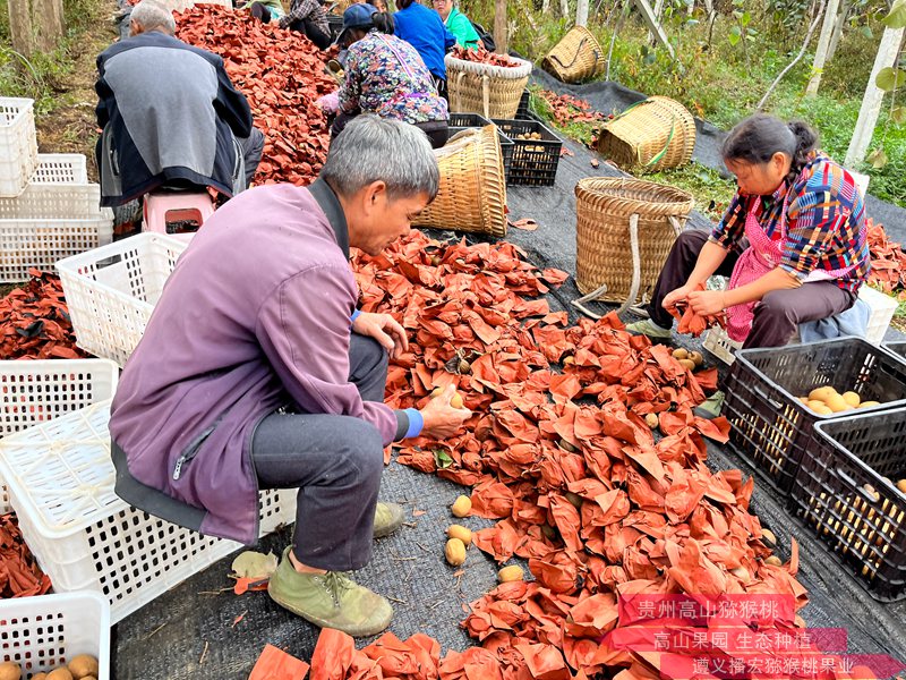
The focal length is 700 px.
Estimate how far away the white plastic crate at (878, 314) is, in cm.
323.0
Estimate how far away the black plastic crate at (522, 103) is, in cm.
698.8
